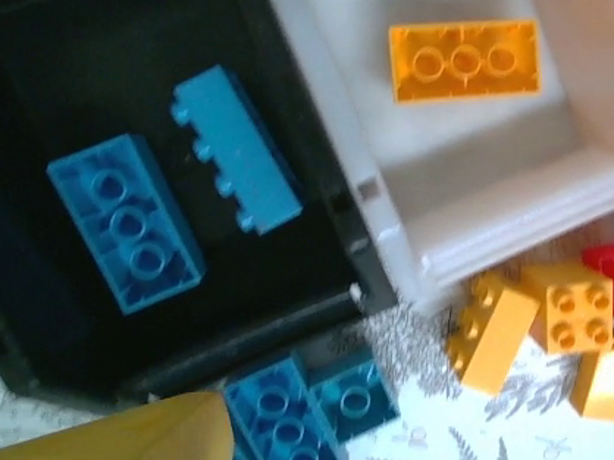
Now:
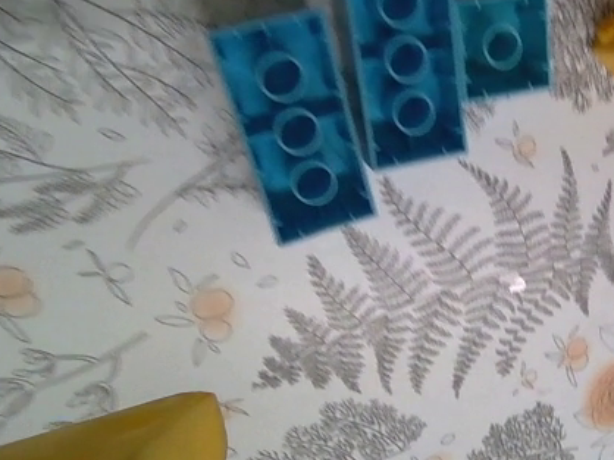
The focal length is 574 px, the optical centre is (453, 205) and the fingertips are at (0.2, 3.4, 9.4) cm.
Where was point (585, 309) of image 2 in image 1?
out of view
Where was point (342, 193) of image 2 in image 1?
out of view
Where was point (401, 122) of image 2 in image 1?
out of view
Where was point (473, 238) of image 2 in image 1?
out of view
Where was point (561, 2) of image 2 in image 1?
[412, 333]
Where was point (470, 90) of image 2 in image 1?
[339, 437]
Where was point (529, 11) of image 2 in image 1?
[366, 376]
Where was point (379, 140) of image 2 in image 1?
out of view
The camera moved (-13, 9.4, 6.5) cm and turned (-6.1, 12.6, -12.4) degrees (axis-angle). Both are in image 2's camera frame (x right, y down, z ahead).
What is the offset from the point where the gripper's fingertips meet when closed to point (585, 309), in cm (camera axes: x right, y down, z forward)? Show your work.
Match in image 1: out of view, so can't triangulate
Depth ≈ 25.4 cm
Right of the camera = (x - centre x) · depth / focal length = (585 - 453) · 25.4 / 574 = 5.8 cm
Down from the camera = (y - centre y) · depth / focal length = (309 - 205) · 25.4 / 574 = 4.6 cm
From the fingertips = (right, down, depth) - fingertips = (5.8, 4.6, 25.4) - (0.2, 3.4, 9.4) = (5.6, 1.2, 16.0) cm
Would the fingertips close on that exact spot? no
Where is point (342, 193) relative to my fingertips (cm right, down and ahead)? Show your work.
Match in image 1: out of view, so can't triangulate
Depth ≈ 17.7 cm
Right of the camera = (x - centre x) · depth / focal length = (342 - 453) · 17.7 / 574 = -3.4 cm
Down from the camera = (y - centre y) · depth / focal length = (193 - 205) · 17.7 / 574 = -0.4 cm
From the fingertips = (right, down, depth) - fingertips = (-3.4, -0.4, 17.7) - (0.2, 3.4, 9.4) = (-3.6, -3.8, 8.3) cm
Would the fingertips close on that exact spot? no
